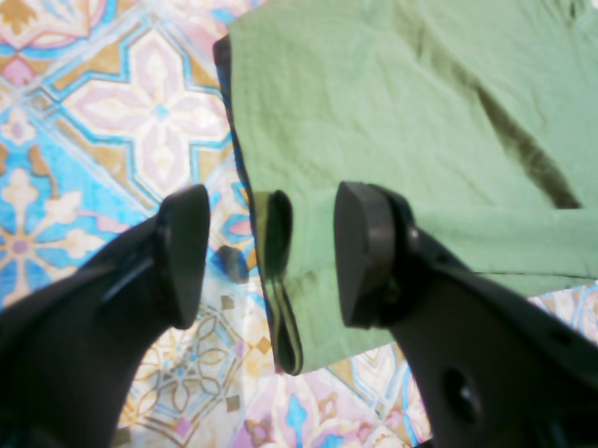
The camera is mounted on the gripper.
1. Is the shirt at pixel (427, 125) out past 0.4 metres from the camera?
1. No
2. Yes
1. No
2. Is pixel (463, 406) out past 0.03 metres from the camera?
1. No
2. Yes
2. Yes
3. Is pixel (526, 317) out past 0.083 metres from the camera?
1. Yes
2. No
2. No
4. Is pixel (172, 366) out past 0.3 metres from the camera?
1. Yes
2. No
2. No
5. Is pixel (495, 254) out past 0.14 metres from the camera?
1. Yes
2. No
1. Yes
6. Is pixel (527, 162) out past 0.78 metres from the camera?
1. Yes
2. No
2. No
